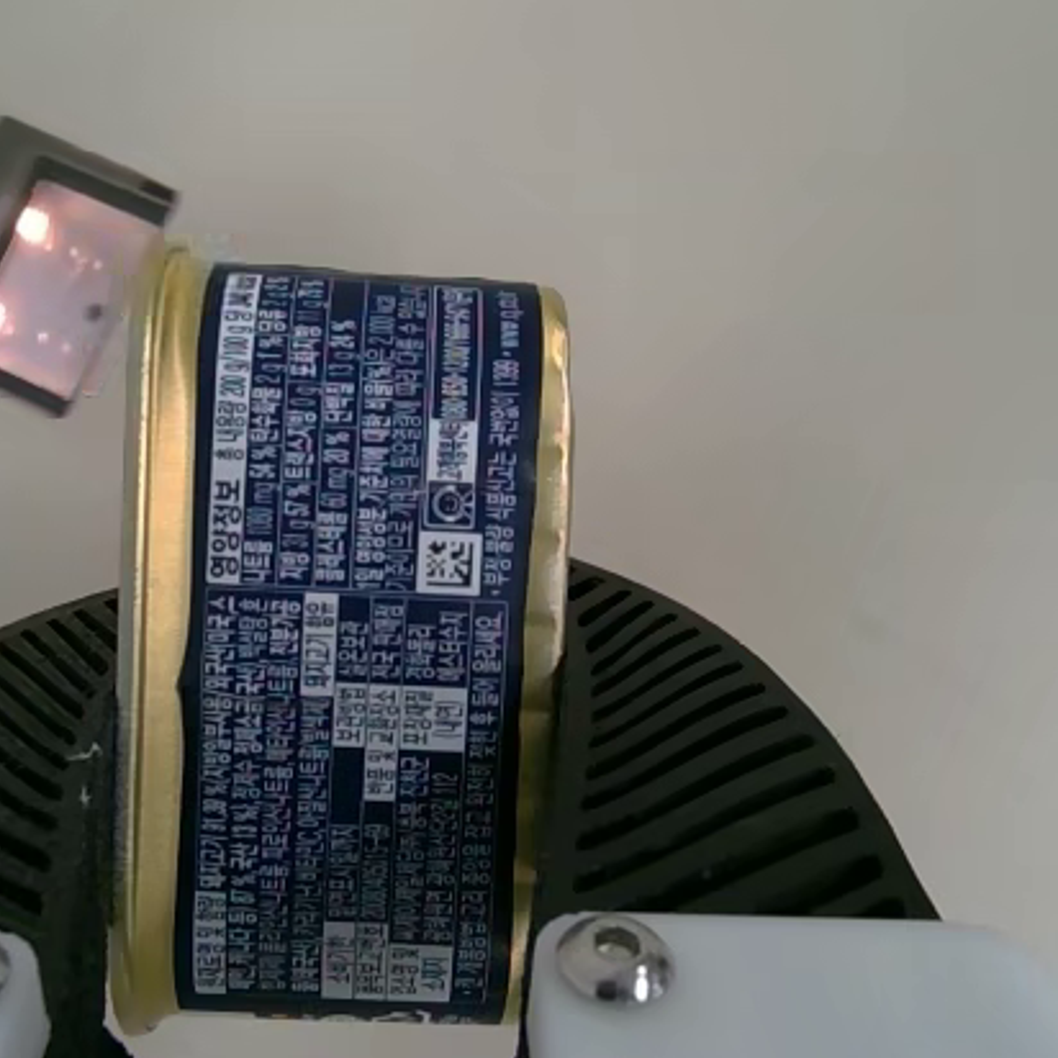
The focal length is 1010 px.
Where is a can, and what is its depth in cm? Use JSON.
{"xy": [350, 437], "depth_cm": 10.5}
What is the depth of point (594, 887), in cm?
8.4
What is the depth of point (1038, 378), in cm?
23.0
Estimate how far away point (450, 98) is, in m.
0.243
